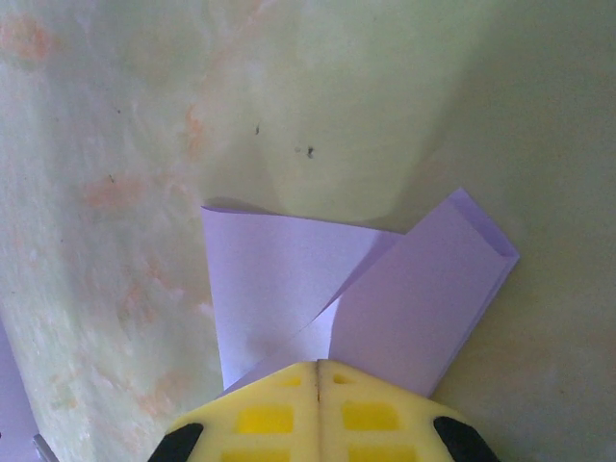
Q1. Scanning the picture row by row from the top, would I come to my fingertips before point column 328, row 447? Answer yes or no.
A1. yes

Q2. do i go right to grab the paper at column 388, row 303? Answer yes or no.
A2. yes

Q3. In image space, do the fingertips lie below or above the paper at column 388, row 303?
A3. below

